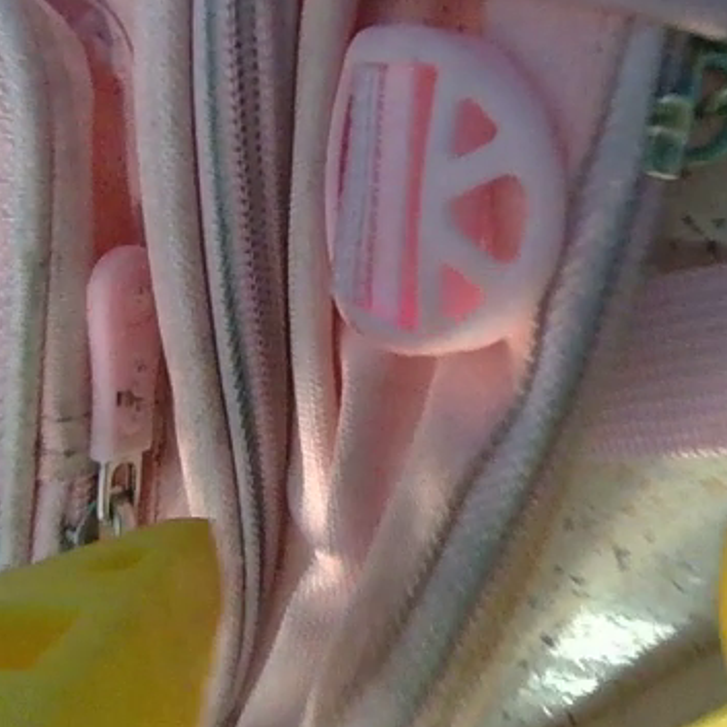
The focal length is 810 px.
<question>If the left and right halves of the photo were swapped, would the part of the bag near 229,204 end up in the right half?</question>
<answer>Yes.</answer>
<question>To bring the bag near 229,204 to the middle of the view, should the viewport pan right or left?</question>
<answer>Left.</answer>
